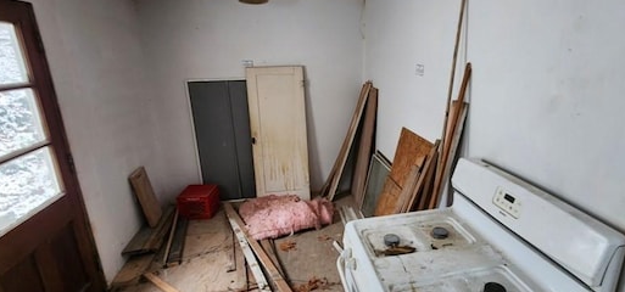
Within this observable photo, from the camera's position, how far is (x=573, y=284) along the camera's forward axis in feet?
3.06

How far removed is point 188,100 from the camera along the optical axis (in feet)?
12.1

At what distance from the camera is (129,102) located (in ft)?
10.5

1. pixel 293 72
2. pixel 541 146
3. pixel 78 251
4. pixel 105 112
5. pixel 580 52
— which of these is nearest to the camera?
pixel 580 52

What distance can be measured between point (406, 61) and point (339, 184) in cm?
194

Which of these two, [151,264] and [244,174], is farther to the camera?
[244,174]

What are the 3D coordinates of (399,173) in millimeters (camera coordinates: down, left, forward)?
(226, -716, 2517)

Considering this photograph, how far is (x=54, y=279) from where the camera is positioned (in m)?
2.08

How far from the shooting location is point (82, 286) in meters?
2.35

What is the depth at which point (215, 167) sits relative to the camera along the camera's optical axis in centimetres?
392

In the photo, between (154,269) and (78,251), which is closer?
(78,251)

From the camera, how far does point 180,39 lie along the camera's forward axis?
351 cm

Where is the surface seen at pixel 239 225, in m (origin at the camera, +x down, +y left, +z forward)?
(0.84, 0.75, 3.34)

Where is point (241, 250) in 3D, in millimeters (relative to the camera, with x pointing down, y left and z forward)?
(981, 651, 2986)

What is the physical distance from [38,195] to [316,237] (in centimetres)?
212

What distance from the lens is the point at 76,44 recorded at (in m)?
2.46

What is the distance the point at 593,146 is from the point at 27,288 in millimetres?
2792

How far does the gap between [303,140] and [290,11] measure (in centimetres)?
145

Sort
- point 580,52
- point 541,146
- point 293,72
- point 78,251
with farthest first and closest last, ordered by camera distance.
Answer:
point 293,72 > point 78,251 > point 541,146 > point 580,52

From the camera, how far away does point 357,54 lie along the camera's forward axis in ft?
12.2

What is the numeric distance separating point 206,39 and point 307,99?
49.8 inches

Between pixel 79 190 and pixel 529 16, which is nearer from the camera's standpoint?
pixel 529 16

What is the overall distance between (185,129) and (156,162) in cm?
49
